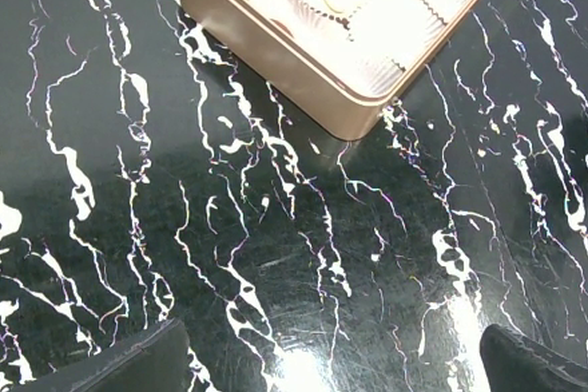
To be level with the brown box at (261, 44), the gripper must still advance 0.28 m.
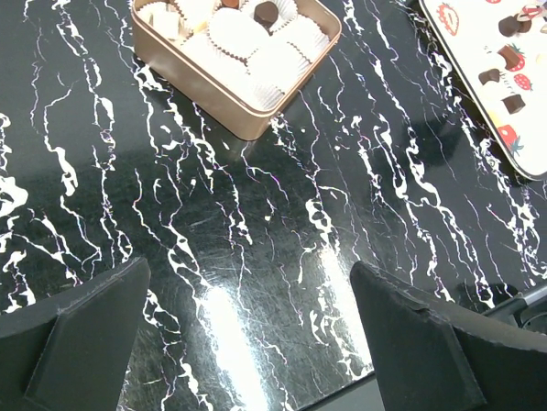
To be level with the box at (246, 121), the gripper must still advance 0.25 m.
